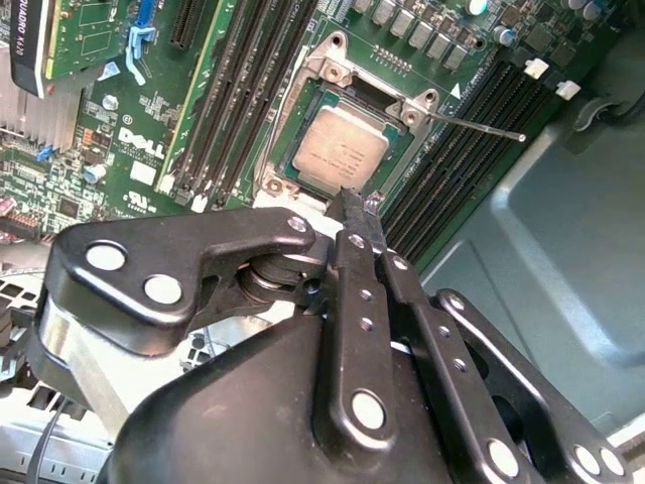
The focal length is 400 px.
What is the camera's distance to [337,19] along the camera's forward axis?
0.620ft

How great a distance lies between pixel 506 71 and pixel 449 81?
0.028 metres

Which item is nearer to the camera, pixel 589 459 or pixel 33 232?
pixel 589 459

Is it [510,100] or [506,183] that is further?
[506,183]

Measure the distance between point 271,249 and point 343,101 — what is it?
0.421ft

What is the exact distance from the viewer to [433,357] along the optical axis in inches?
3.29

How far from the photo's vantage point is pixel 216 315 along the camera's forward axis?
9.9 cm

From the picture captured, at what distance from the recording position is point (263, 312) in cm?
11.1

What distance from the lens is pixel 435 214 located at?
0.241 metres

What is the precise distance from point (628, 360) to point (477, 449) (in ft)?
0.331

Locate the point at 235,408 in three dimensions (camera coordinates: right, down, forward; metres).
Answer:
(-0.013, 0.025, 0.058)

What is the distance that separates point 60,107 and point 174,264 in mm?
182

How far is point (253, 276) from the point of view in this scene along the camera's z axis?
0.354 feet

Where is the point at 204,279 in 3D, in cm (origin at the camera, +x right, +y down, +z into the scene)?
(-2.6, 0.9, 9.0)

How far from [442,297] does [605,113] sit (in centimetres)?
14.2

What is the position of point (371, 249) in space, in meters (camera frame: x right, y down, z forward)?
(0.015, 0.003, 0.120)

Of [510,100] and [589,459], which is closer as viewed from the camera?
[589,459]

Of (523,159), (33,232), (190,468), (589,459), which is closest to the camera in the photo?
(190,468)

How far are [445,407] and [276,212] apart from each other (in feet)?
0.216

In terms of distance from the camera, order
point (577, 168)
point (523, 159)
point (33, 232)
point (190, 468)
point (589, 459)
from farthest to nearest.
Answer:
point (33, 232), point (523, 159), point (577, 168), point (589, 459), point (190, 468)

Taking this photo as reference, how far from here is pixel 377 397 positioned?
0.065 metres

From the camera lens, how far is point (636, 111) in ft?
0.558

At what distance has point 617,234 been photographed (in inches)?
6.18
